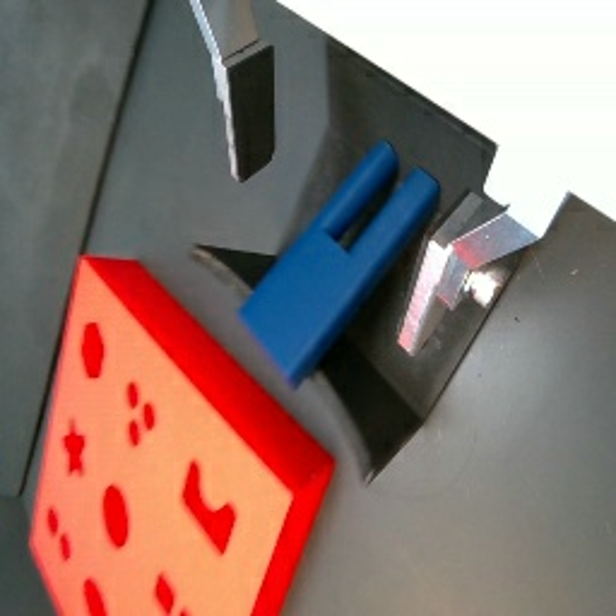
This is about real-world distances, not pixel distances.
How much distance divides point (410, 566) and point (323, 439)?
2.83 inches

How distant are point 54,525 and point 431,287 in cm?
37.1

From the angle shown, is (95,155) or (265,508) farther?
(95,155)

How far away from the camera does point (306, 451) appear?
0.746 ft

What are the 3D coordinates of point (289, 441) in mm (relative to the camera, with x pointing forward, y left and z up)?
(228, 7, -60)

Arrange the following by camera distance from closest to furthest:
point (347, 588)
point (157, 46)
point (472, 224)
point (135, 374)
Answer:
point (472, 224) → point (347, 588) → point (135, 374) → point (157, 46)

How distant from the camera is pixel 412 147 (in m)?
0.182

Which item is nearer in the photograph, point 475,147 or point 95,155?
point 475,147

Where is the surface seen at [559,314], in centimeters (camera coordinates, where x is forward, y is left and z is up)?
(16.9, -11.7, -0.1)

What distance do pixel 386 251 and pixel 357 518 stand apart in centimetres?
12.6

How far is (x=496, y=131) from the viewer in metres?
0.071

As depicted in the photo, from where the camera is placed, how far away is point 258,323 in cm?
16.8

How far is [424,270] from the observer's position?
0.110 m

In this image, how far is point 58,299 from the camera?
1.297ft

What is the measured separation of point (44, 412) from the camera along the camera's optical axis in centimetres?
44.4

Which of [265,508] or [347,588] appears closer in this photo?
[265,508]

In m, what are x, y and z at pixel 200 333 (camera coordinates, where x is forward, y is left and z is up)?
(0.285, 0.076, -0.013)

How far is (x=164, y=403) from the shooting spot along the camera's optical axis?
244 mm

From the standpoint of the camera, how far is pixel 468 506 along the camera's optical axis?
0.192 m

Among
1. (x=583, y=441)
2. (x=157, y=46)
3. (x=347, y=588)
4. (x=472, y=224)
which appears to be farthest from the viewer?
(x=157, y=46)

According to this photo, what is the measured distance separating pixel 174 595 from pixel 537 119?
0.892ft

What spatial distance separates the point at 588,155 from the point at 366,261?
0.368ft

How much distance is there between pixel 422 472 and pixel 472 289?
79 mm
